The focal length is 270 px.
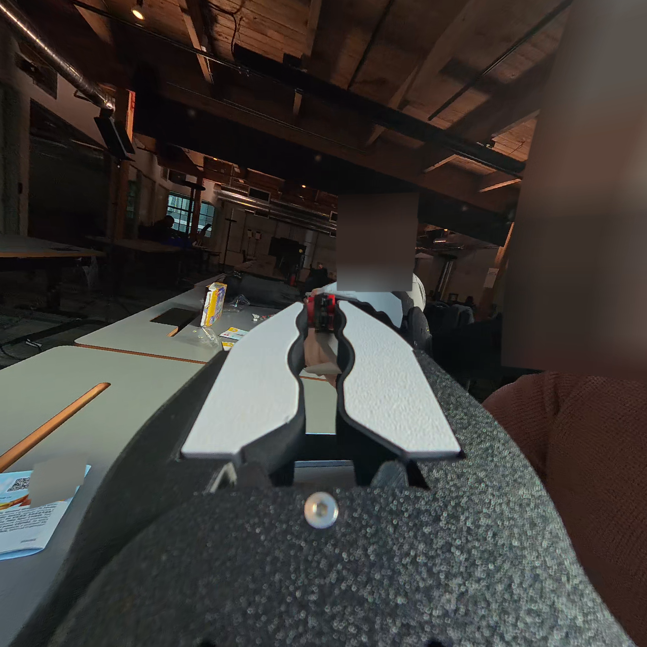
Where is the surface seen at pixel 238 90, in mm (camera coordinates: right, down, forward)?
(-1307, -3580, 4171)

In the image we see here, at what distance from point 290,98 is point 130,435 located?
523.8cm

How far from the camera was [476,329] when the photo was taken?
0.724 ft

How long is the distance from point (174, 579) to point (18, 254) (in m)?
2.589

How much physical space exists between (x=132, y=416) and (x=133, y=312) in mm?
3317

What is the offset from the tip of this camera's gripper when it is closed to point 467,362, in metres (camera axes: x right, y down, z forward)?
(0.118, 0.041, 0.079)

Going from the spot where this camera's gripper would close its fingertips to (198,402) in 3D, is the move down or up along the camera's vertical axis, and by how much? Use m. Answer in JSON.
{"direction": "down", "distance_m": 0.031}

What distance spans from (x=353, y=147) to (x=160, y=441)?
5616 mm

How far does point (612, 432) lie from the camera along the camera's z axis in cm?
25.4

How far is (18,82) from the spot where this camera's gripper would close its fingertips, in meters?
6.448

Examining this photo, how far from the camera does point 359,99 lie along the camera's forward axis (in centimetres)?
326.6

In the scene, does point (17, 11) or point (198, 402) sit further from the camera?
point (17, 11)

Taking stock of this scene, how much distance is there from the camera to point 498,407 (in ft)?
1.184

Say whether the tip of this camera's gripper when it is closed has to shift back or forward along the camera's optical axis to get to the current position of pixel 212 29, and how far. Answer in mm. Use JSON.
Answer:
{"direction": "forward", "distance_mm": 3087}

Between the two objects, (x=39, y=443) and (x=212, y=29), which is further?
(x=212, y=29)

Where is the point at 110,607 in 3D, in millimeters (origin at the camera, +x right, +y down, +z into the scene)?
(-31, 41, 39)

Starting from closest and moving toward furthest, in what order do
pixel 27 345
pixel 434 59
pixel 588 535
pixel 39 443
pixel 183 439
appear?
pixel 183 439, pixel 588 535, pixel 39 443, pixel 27 345, pixel 434 59

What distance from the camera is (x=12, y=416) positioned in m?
0.391

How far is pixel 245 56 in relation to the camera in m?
2.966

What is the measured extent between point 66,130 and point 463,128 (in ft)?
21.298

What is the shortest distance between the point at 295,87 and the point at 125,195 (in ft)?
10.467

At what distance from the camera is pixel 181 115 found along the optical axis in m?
4.205

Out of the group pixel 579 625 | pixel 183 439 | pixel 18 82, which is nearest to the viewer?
pixel 579 625

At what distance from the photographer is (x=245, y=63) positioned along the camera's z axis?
2.995 m

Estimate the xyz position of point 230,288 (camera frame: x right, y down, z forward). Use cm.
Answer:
(-52.3, -19.7, 153.6)

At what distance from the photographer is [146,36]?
11.881 ft

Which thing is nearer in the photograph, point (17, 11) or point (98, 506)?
point (98, 506)
